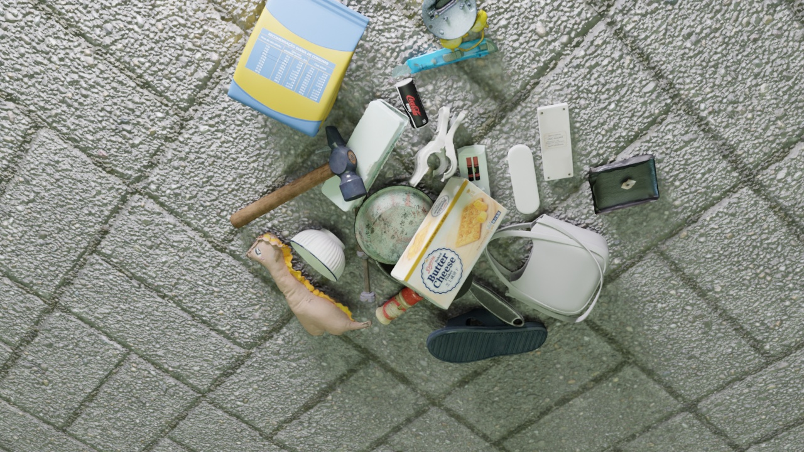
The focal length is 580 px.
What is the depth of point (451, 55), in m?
0.93
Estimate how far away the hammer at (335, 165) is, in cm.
103.7
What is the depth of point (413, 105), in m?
0.96
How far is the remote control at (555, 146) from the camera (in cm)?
99.7
